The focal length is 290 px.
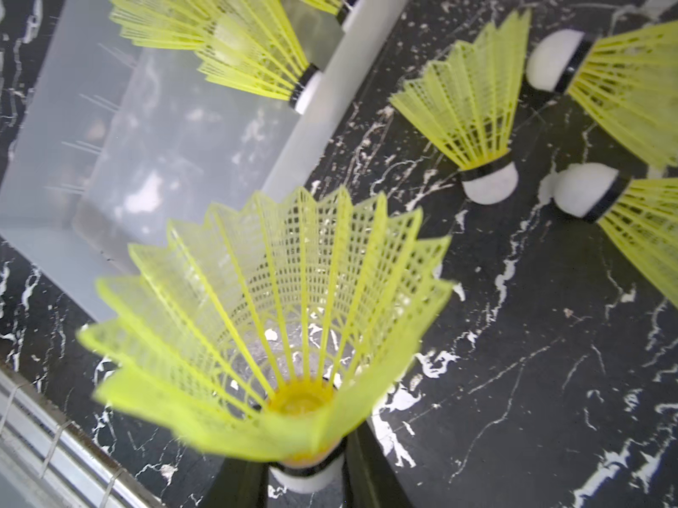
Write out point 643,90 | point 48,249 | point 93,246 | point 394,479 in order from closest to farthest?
1. point 394,479
2. point 643,90
3. point 48,249
4. point 93,246

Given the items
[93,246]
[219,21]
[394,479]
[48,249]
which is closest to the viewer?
[394,479]

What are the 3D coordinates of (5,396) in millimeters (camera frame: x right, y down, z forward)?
(-348, 139, 256)

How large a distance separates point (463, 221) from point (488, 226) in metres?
0.015

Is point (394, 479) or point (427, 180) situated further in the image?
point (427, 180)

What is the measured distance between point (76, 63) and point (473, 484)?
1.242 ft

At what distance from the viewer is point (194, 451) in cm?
22.8

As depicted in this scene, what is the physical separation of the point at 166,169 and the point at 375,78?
16.9 cm

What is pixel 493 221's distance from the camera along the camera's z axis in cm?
18.9

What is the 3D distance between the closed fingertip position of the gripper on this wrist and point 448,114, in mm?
147

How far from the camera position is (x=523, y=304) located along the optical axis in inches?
7.43

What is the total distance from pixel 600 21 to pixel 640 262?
125 mm

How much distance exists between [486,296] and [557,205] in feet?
0.206

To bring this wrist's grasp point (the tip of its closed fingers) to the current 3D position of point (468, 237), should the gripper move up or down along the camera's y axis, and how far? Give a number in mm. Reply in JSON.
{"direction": "up", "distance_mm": 62}

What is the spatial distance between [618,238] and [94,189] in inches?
14.59

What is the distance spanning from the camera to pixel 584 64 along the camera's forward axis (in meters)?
0.156

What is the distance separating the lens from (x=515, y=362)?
0.627 ft

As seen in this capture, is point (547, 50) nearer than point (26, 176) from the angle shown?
Yes

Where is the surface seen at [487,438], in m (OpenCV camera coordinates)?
(0.095, 0.112, 0.196)

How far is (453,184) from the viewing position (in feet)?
0.626

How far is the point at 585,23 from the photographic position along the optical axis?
0.178 meters

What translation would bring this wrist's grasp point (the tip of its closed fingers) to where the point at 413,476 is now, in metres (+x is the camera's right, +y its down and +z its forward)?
(0.061, 0.093, 0.109)

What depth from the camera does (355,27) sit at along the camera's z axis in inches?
5.58

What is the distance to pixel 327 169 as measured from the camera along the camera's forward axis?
0.658 ft

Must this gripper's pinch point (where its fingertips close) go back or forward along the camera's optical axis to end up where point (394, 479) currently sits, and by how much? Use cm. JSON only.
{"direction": "back", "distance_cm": 2.8}

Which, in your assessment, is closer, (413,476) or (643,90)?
(643,90)

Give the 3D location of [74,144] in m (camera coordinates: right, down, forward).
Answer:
(-0.208, -0.080, 0.201)
